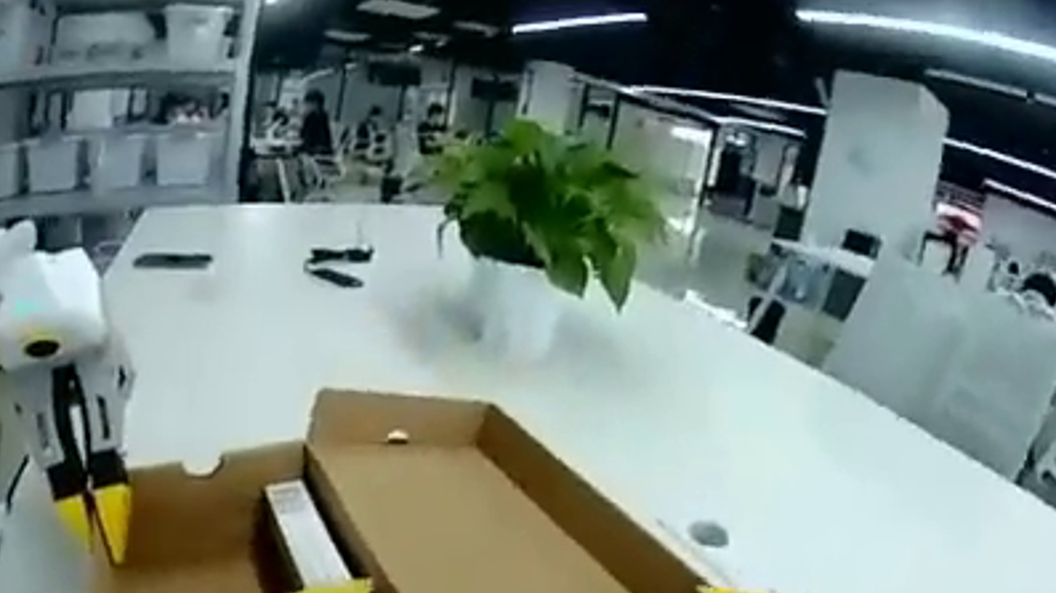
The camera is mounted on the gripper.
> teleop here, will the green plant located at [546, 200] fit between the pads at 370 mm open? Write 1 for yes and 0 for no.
1
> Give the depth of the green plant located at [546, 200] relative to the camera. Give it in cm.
Roughly 72.6 cm.
